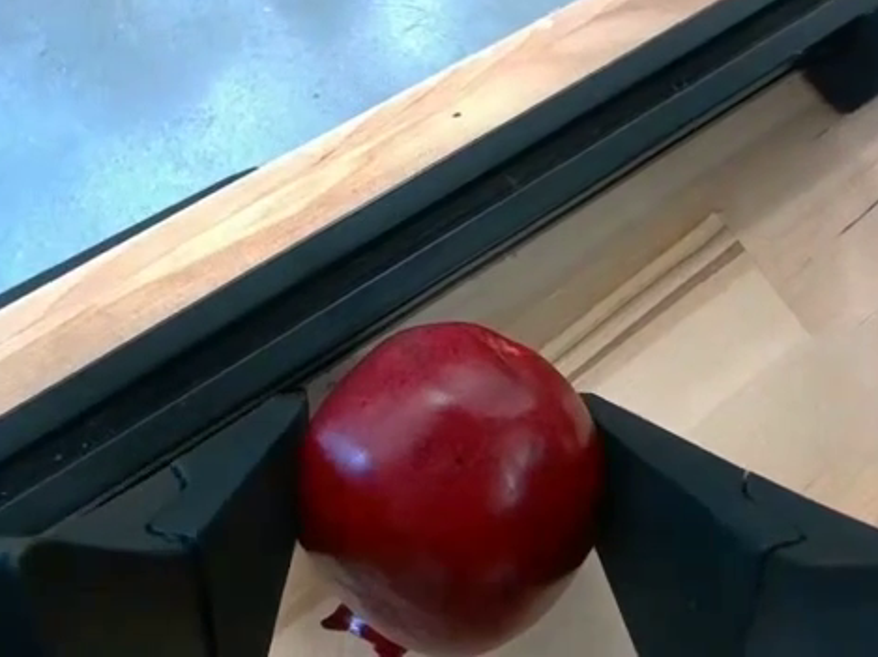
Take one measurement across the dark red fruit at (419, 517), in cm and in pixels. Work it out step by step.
Actual span ≈ 4.7 cm
Edge pixels: (341, 596), (563, 375)
Span in pixels = √((563 - 341)² + (596 - 375)²) = 313 px
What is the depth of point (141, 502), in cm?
6.7
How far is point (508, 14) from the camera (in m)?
1.134
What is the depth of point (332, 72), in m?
1.064
